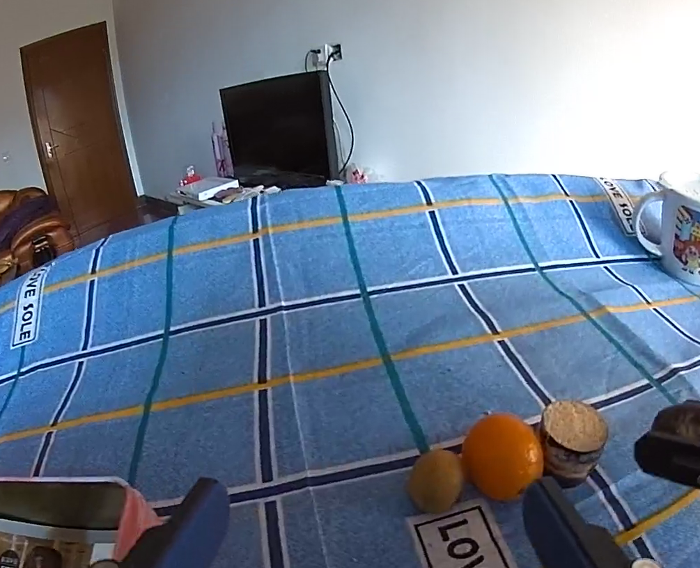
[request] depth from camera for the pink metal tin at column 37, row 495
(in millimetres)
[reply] Approx. 143 millimetres.
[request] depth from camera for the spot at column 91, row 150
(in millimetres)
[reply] Approx. 3517 millimetres.
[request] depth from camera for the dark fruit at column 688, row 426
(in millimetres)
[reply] Approx. 132 millimetres.
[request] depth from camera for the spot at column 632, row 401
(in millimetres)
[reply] Approx. 203 millimetres.
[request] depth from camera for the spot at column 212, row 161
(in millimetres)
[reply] Approx. 2653 millimetres.
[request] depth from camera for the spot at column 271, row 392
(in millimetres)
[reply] Approx. 243 millimetres.
